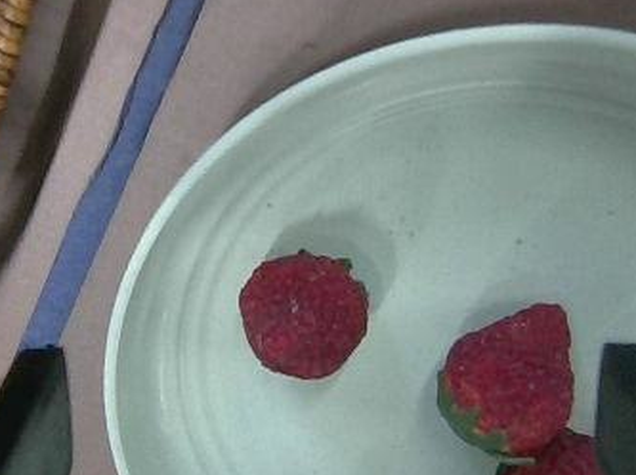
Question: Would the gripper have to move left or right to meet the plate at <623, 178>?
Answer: right

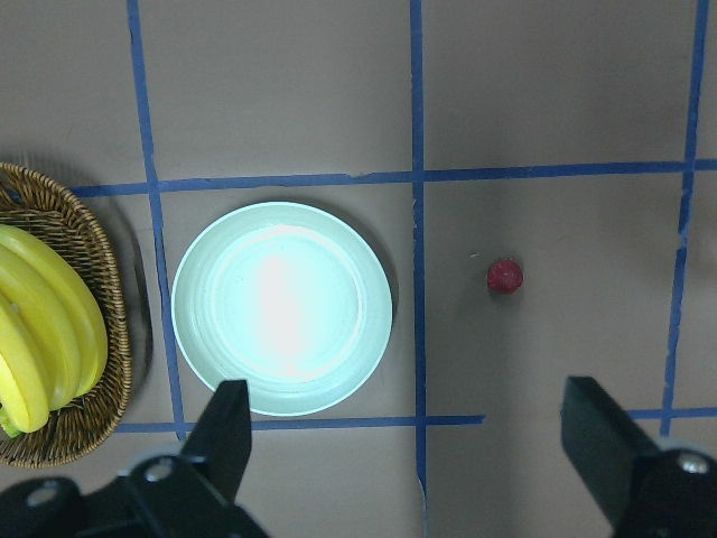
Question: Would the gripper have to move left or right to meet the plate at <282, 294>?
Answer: left

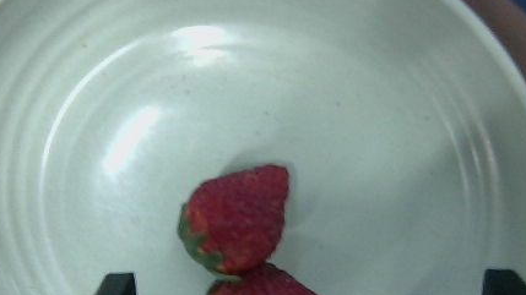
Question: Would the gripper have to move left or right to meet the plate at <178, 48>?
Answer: left

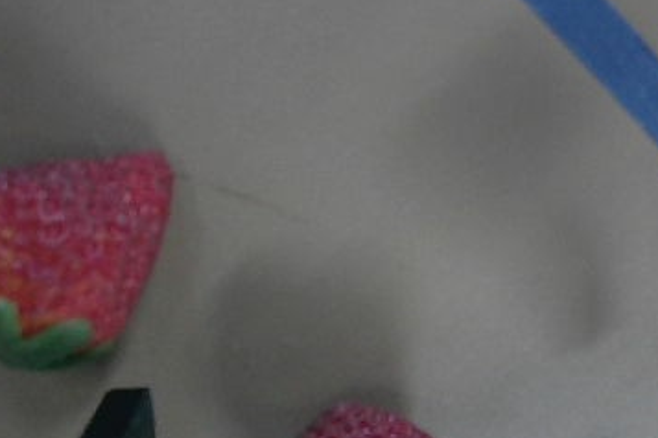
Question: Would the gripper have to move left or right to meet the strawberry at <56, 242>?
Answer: left

